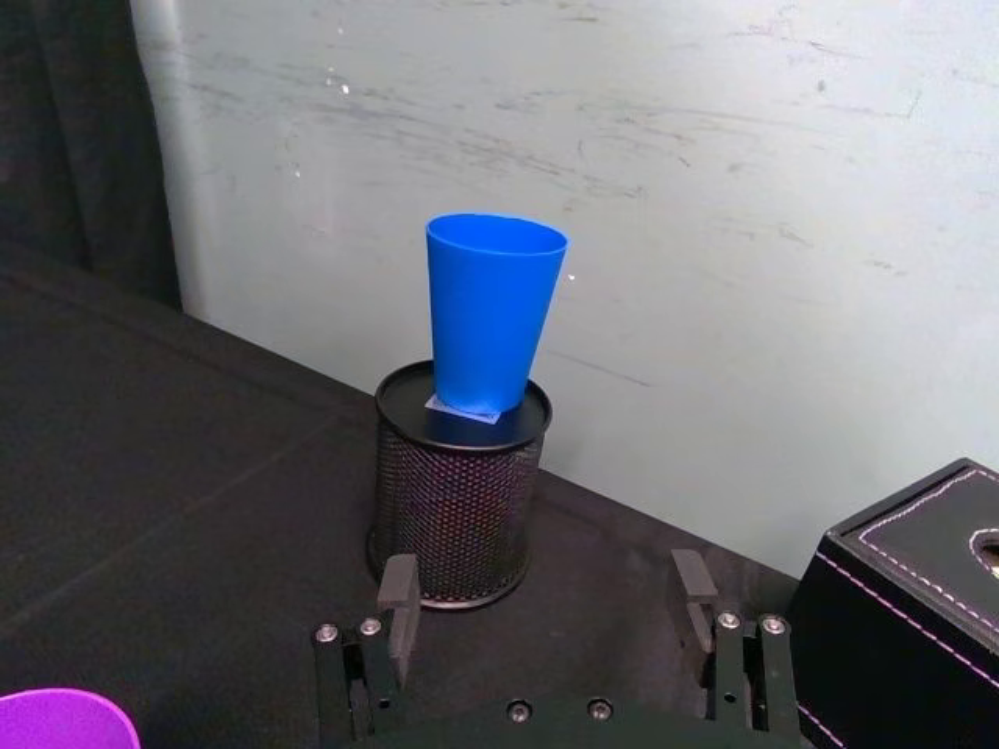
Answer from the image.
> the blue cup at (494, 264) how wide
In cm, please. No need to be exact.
~5 cm
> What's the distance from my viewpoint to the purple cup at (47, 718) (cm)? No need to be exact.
~17 cm
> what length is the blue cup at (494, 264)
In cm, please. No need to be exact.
~10 cm
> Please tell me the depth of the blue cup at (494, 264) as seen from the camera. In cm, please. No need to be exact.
~25 cm
